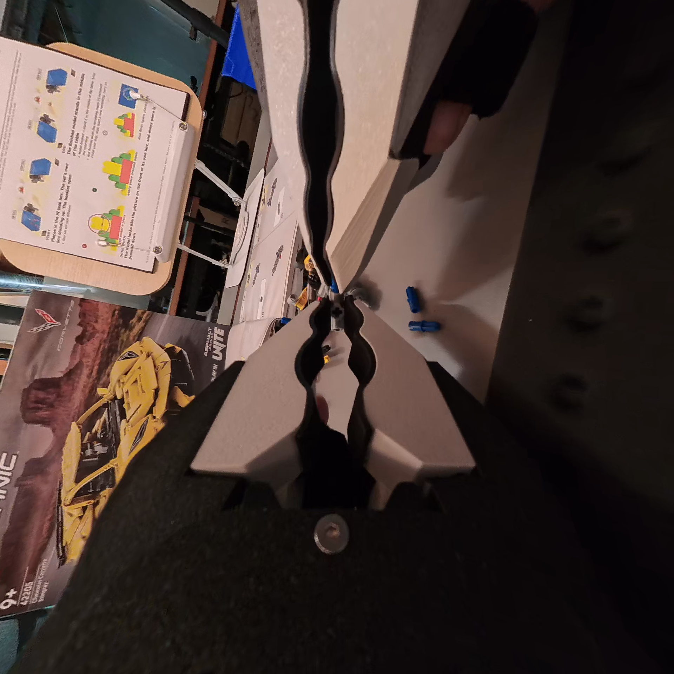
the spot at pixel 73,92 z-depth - 42 centimetres
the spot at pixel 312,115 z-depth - 10 centimetres
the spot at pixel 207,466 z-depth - 6 centimetres
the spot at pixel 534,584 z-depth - 4 centimetres
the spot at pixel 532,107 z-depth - 12 centimetres
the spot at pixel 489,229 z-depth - 12 centimetres
